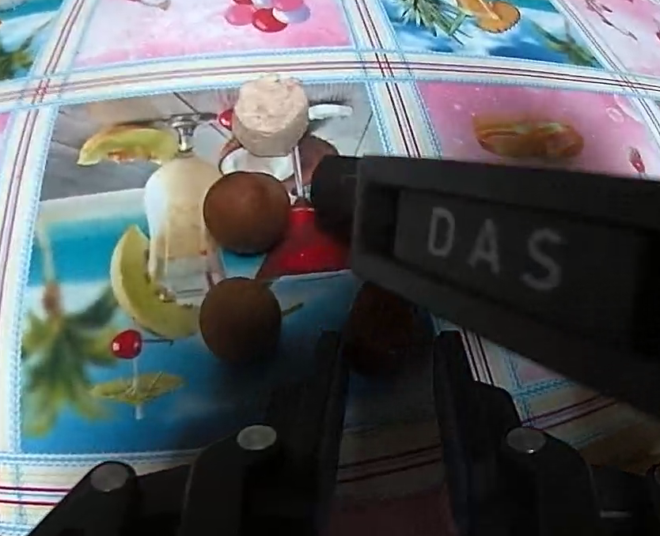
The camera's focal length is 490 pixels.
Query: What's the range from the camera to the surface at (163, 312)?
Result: Somewhere near 12.8 centimetres.
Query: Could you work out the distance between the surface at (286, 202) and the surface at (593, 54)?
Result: 20.5 centimetres or so.
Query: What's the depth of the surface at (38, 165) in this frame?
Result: Somewhere near 14.5 centimetres.
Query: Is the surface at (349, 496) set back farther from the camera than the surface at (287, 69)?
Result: no
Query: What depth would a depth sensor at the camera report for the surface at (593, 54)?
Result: Roughly 22.1 centimetres from the viewpoint.
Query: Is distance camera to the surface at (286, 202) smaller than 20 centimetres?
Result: yes
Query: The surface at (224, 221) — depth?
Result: That's 12.4 centimetres.
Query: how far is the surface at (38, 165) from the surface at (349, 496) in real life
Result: Estimated: 14.2 centimetres.
